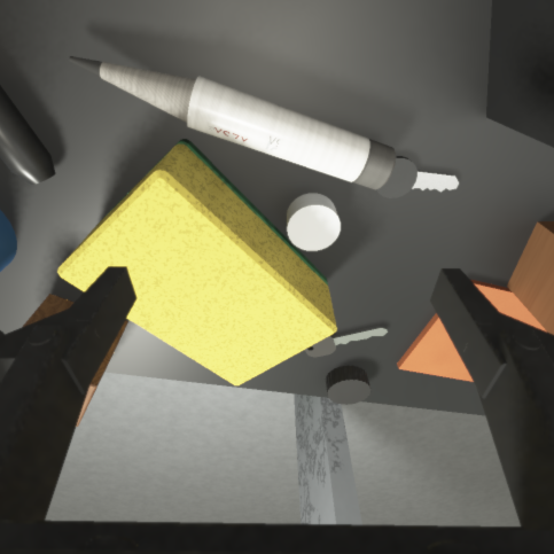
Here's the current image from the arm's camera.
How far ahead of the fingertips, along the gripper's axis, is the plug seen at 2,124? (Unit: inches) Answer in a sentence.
The plug seen at 2,124 lies ahead of the gripper tips, along the gripper axis, by 2.1 in.
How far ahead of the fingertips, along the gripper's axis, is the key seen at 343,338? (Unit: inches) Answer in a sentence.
The key seen at 343,338 lies ahead of the gripper tips, along the gripper axis, by 2.7 in.
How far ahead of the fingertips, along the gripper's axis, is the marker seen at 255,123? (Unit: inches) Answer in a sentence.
The marker seen at 255,123 lies ahead of the gripper tips, along the gripper axis, by 2.0 in.
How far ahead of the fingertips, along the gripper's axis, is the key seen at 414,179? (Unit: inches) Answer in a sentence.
The key seen at 414,179 lies ahead of the gripper tips, along the gripper axis, by 2.7 in.
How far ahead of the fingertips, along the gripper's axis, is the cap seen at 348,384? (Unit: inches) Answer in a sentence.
The cap seen at 348,384 lies ahead of the gripper tips, along the gripper axis, by 2.4 in.
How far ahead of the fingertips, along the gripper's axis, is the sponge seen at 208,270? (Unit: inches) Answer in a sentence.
The sponge seen at 208,270 lies ahead of the gripper tips, along the gripper axis, by 1.2 in.
